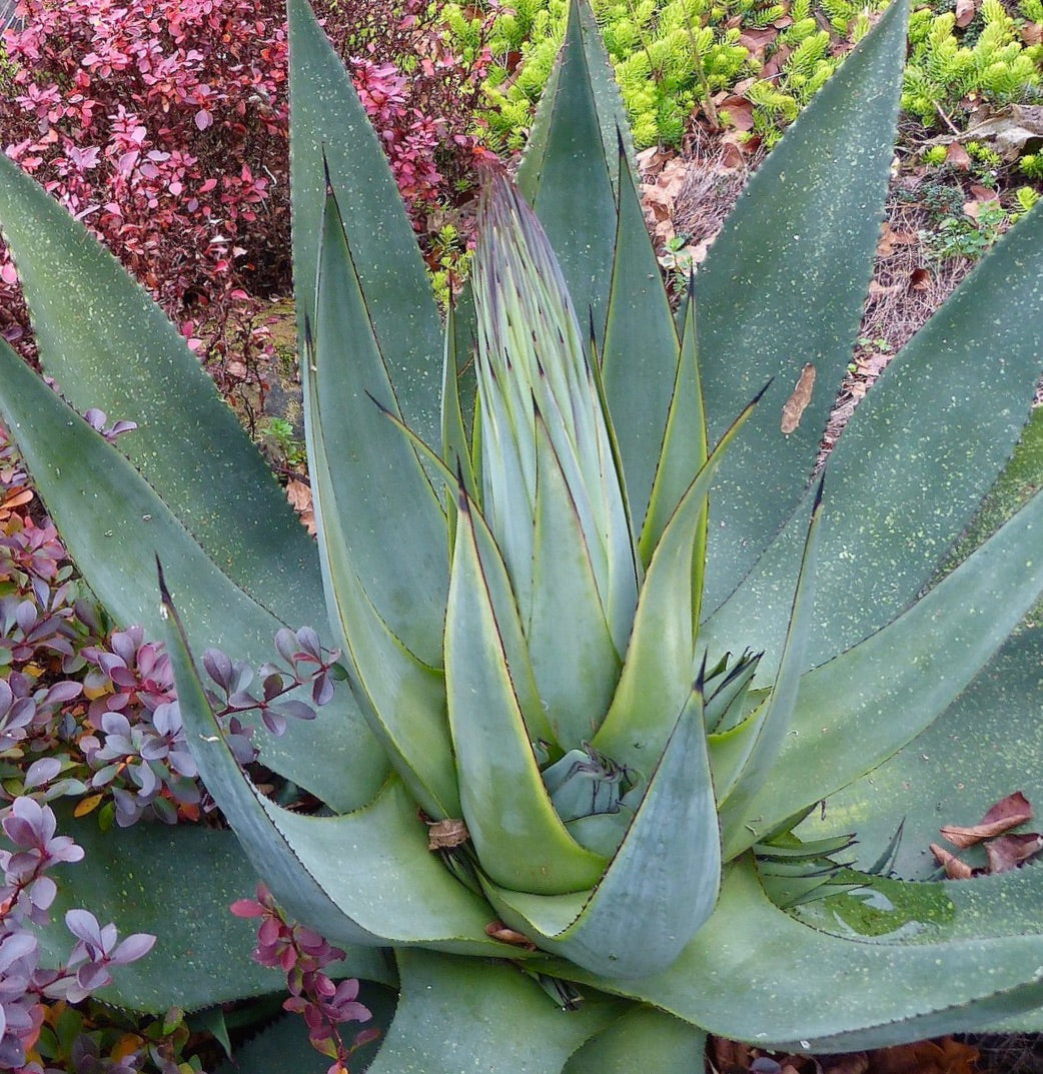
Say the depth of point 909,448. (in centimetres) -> 116.4 centimeters
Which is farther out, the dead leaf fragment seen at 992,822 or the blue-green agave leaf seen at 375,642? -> the dead leaf fragment
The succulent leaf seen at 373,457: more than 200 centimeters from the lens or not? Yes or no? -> no
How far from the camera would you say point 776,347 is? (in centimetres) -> 121.5 centimeters
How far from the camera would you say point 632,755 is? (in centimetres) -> 96.9 centimeters
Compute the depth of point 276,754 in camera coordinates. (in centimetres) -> 103.8 centimeters
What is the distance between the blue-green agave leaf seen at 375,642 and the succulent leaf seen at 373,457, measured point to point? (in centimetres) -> 16.1 centimeters
